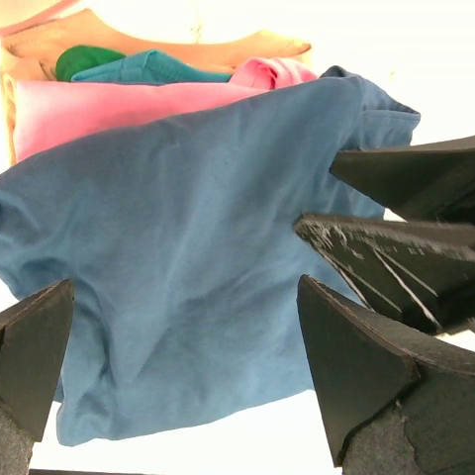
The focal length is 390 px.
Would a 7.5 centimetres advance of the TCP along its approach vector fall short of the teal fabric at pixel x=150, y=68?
Yes.
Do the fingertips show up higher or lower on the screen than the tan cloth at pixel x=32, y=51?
Lower.
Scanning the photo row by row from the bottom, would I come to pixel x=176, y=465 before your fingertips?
Yes.
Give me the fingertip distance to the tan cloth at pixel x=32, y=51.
About 21.9 centimetres.
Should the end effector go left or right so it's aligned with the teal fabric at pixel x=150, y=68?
Left.
